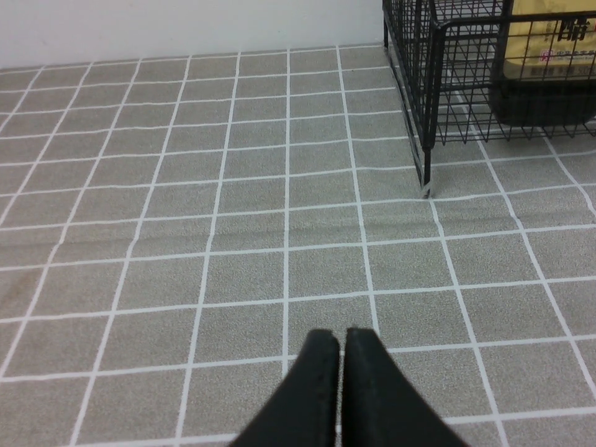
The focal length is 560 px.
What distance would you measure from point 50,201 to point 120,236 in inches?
2.89

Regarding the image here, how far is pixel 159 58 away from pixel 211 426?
0.42m

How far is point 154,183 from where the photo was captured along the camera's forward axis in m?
0.41

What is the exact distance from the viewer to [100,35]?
0.56 metres

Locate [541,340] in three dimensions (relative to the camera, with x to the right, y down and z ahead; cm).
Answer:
(12.4, 6.0, 28.0)

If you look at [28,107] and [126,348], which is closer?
[126,348]

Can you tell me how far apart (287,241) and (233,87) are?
0.725 feet

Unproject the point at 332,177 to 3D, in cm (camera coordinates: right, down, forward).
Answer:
(2.5, -3.3, 40.2)

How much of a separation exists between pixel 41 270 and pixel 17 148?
0.522 feet

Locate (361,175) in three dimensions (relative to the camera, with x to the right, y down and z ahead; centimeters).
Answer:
(4.5, -3.5, 40.0)

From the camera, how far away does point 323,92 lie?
500 millimetres

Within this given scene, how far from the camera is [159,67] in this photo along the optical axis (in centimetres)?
56.0

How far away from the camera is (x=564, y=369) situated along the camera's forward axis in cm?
26.6

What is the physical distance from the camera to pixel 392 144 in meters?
0.43

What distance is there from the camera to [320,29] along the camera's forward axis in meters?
0.56

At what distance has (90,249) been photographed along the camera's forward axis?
1.194 ft

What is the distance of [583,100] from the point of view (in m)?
0.34

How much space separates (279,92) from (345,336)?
42.2 cm

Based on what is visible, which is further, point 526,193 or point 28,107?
point 28,107

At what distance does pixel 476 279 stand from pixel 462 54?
0.29 m

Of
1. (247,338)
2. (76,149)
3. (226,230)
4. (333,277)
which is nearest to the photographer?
(247,338)

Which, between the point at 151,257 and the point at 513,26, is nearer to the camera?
the point at 513,26

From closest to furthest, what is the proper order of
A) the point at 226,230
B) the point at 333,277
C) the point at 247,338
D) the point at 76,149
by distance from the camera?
1. the point at 247,338
2. the point at 333,277
3. the point at 226,230
4. the point at 76,149
